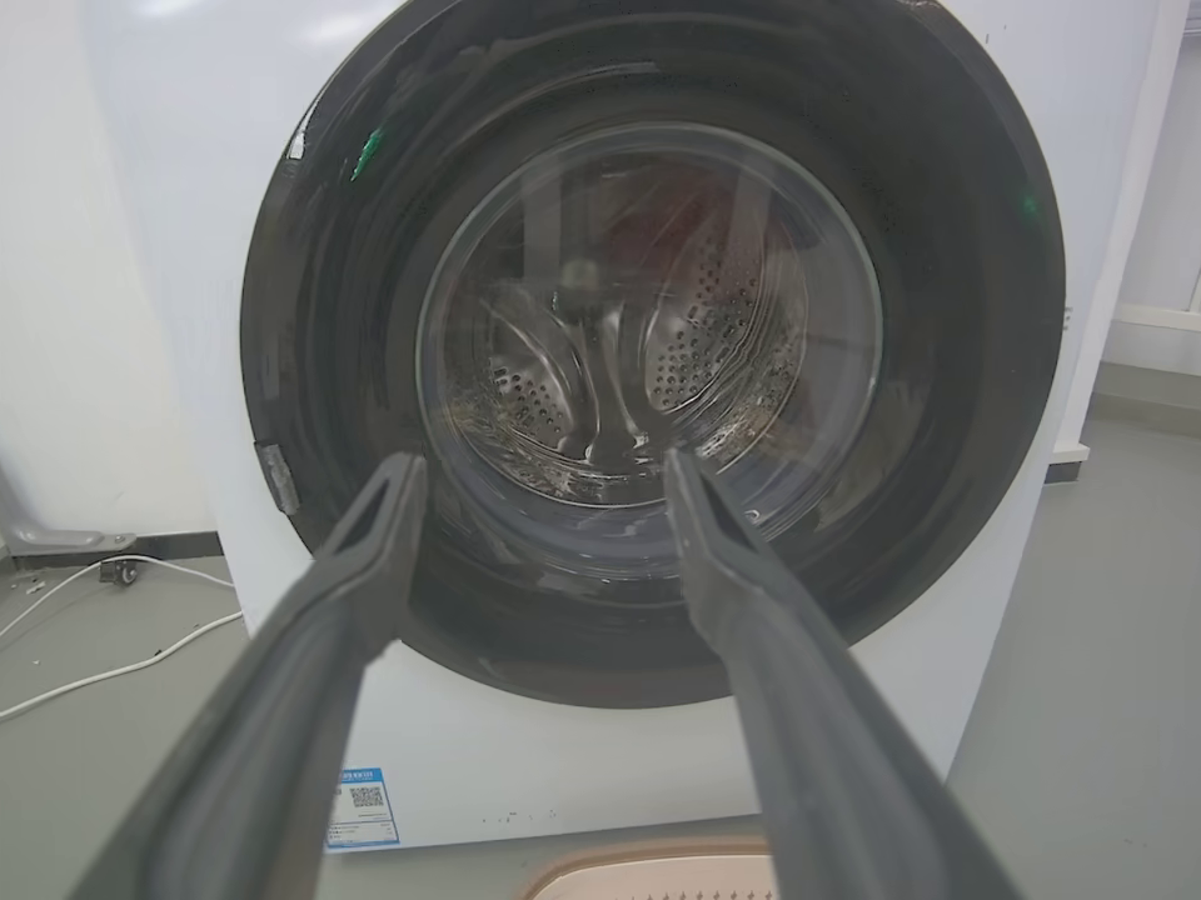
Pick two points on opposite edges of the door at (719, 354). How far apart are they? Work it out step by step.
Actual size ≈ 48.5 cm
Opposite edges: (242, 354), (1059, 354)
Size in the image = 1059 - 242 = 817 px
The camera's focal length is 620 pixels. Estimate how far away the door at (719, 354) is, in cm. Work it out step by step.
Depth = focal length × actual size / size in the image = 620 × 48.5 / 817 = 36.8 cm
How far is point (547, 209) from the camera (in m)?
0.376
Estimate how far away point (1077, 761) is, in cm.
64.6
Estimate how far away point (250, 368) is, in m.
0.352
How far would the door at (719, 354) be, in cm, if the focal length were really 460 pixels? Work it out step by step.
Depth = focal length × actual size / size in the image = 460 × 48.5 / 817 = 27.3 cm
